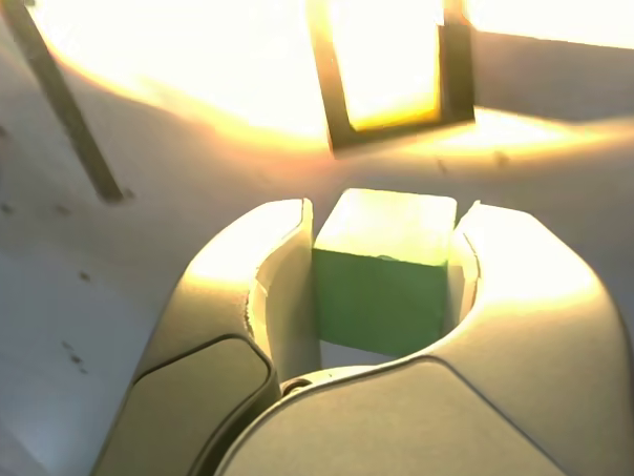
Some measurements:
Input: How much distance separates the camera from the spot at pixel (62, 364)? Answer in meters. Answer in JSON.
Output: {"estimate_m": 0.432}
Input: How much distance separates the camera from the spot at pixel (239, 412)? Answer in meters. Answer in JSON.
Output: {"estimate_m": 0.062}
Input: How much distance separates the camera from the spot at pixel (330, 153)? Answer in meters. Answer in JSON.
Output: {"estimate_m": 0.288}
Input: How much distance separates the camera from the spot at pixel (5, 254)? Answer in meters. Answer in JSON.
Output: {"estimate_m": 0.366}
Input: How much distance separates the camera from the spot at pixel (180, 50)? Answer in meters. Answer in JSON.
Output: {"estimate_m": 0.265}
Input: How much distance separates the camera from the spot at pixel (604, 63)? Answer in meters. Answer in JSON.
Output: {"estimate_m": 0.245}
